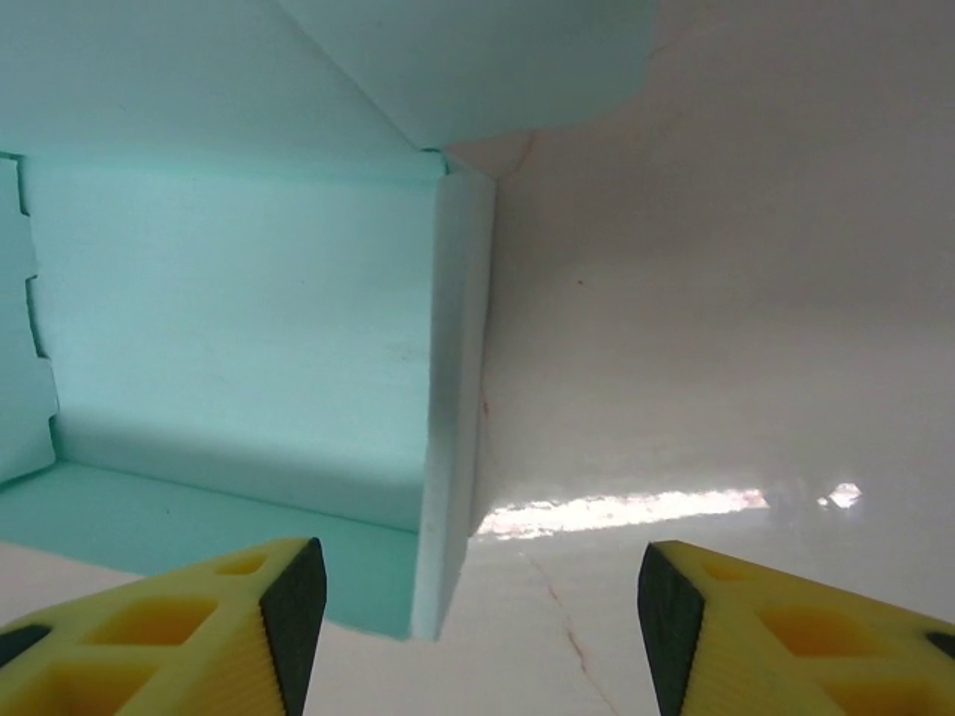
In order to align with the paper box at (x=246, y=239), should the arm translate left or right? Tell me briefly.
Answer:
From what I can see, left.
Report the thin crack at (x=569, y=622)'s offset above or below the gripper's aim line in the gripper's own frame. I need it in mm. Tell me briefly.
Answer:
Go 70 mm down.
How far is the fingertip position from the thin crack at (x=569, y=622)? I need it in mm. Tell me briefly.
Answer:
About 88 mm straight-line.
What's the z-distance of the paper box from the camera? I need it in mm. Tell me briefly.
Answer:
Approximately 162 mm.
